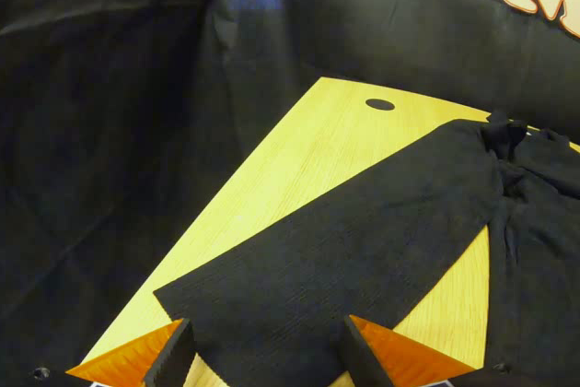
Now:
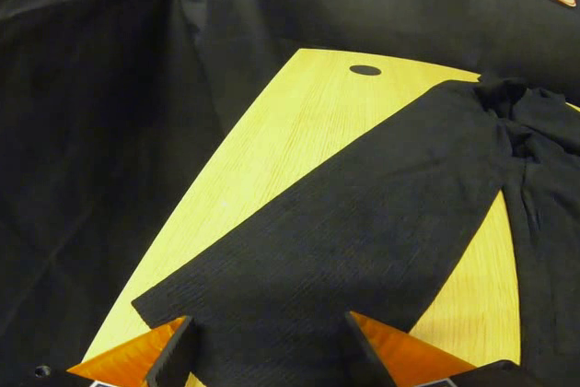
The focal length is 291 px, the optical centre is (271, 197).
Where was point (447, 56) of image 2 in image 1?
[462, 92]
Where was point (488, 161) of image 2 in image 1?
[478, 200]
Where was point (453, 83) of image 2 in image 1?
[461, 122]
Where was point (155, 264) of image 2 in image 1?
[171, 267]
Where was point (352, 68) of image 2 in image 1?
[367, 102]
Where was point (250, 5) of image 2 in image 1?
[279, 29]
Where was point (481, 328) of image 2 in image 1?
[448, 345]
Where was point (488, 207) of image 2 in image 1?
[471, 240]
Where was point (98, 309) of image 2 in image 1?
[105, 310]
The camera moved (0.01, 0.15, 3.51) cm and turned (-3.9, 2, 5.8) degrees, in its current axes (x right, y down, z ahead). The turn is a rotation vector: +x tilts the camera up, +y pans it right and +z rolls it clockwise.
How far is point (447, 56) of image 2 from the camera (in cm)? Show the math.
Match in image 1: (462, 92)
Lens distortion: too large to triangulate
Depth by eye ≈ 51.3 cm
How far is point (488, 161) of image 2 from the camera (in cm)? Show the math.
Match in image 1: (478, 200)
Lens distortion: too large to triangulate
Depth by eye ≈ 22.1 cm
